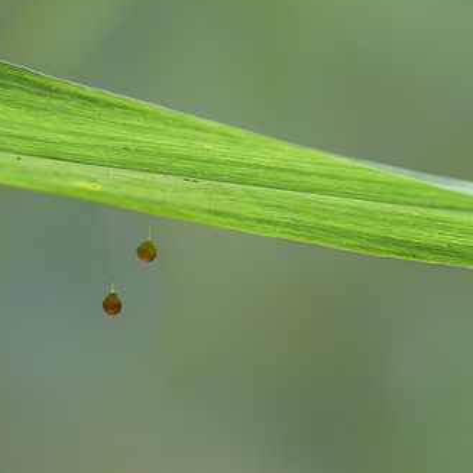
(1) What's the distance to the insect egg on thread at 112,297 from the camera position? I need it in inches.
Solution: 2.7 in.
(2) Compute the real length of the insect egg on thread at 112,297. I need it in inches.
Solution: 0.7 in.
